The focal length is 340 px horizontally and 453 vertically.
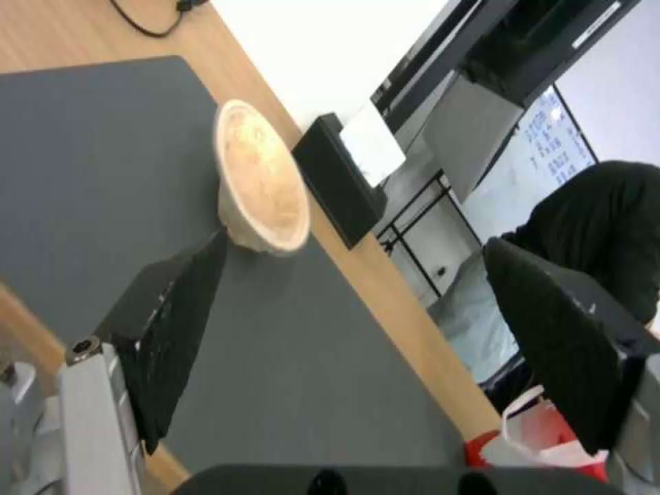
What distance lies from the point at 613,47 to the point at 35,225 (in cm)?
328.3

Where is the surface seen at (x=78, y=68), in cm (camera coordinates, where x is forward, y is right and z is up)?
(36.7, -27.7, 14.8)

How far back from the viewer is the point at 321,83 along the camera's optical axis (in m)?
0.79

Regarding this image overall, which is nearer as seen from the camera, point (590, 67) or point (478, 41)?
point (478, 41)

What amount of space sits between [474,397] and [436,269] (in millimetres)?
2448

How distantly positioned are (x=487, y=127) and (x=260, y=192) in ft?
5.21

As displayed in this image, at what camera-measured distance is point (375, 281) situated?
0.74m

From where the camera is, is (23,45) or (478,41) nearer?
(23,45)

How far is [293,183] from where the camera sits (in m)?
0.50

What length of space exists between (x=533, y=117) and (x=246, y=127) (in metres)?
2.67

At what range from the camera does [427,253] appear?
3254 millimetres

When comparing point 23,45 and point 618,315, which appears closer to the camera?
point 618,315

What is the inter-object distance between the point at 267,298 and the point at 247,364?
0.09m

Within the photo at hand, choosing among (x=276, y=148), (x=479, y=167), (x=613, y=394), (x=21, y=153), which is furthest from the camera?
(x=479, y=167)

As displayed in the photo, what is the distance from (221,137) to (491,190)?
108.55 inches

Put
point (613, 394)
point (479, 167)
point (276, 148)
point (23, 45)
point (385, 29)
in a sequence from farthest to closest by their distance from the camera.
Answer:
point (479, 167), point (385, 29), point (276, 148), point (23, 45), point (613, 394)

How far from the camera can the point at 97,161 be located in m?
0.33

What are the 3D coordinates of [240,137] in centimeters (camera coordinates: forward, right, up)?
(48.0, -12.7, 11.7)

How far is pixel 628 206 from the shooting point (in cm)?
111.9

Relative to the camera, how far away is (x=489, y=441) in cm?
64.7

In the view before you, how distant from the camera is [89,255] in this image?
28.7 cm

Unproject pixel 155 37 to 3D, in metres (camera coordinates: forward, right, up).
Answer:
(0.516, -0.269, 0.243)

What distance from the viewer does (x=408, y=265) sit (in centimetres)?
326.8
